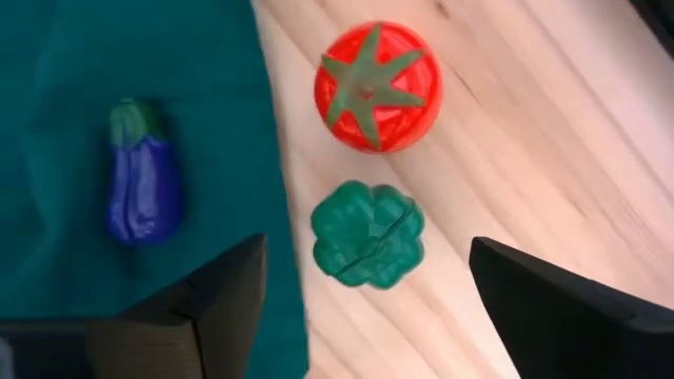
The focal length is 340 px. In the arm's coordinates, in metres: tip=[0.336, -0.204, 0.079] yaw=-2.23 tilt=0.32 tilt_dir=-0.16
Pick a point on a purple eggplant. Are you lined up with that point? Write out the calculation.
Purple eggplant: at (142, 197)
Where the gripper would land: (371, 233)
Gap right in the picture ≈ -0.115 m
Gap up in the picture ≈ 0.011 m
Picture right, in the arm's axes = (cos(yaw), sin(yaw)) = (cos(-2.23), sin(-2.23)) = (-0.612, -0.790)
Picture up, in the arm's axes = (-sin(yaw), cos(yaw)) = (0.790, -0.612)
Move = gap right × picture right + gap up × picture up = -0.115 × (-0.612, -0.790) + 0.011 × (0.790, -0.612) = (0.079, 0.084) m
Target = tip + move = (0.336, -0.204) + (0.079, 0.084) = (0.415, -0.120) m
Distance to move = √(0.079² + 0.084²) = 0.115 m
Lined up (within 0.02 m)? 0.115 ≥ 0.02, so no
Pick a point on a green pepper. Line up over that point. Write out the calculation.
Green pepper: at (368, 234)
Where the gripper would land: (371, 233)
Gap right in the picture ≈ -0.002 m
Gap up in the picture ≈ 0.000 m
Picture right, in the arm's axes = (cos(yaw), sin(yaw)) = (cos(-2.23), sin(-2.23)) = (-0.612, -0.790)
Picture up, in the arm's axes = (-sin(yaw), cos(yaw)) = (0.790, -0.612)
Move = gap right × picture right + gap up × picture up = -0.002 × (-0.612, -0.790) + 0.000 × (0.790, -0.612) = (0.001, 0.002) m
Target = tip + move = (0.336, -0.204) + (0.001, 0.002) = (0.337, -0.202) m
Distance to move = √(0.001² + 0.002²) = 0.002 m
Lined up to begin with (within 0.02 m)? 0.002 < 0.02, so yes
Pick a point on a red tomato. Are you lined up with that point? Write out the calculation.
Red tomato: at (376, 86)
Where the gripper would land: (371, 233)
Gap right in the picture ≈ 0.001 m
Gap up in the picture ≈ 0.058 m
Picture right, in the arm's axes = (cos(yaw), sin(yaw)) = (cos(-2.23), sin(-2.23)) = (-0.612, -0.790)
Picture up, in the arm's axes = (-sin(yaw), cos(yaw)) = (0.790, -0.612)
Move = gap right × picture right + gap up × picture up = 0.001 × (-0.612, -0.790) + 0.058 × (0.790, -0.612) = (0.045, -0.036) m
Target = tip + move = (0.336, -0.204) + (0.045, -0.036) = (0.381, -0.240) m
Distance to move = √(0.045² + (-0.036)²) = 0.058 m
Lined up (within 0.02 m)? 0.058 ≥ 0.02, so no
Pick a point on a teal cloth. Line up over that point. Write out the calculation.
Teal cloth: at (63, 125)
Where the gripper would land: (371, 233)
Gap right in the picture ≈ -0.161 m
Gap up in the picture ≈ 0.047 m
Picture right, in the arm's axes = (cos(yaw), sin(yaw)) = (cos(-2.23), sin(-2.23)) = (-0.612, -0.790)
Picture up, in the arm's axes = (-sin(yaw), cos(yaw)) = (0.790, -0.612)
Move = gap right × picture right + gap up × picture up = -0.161 × (-0.612, -0.790) + 0.047 × (0.790, -0.612) = (0.136, 0.098) m
Target = tip + move = (0.336, -0.204) + (0.136, 0.098) = (0.472, -0.106) m
Distance to move = √(0.136² + 0.098²) = 0.168 m
Lined up to begin with (within 0.02 m)? 0.168 ≥ 0.02, so no
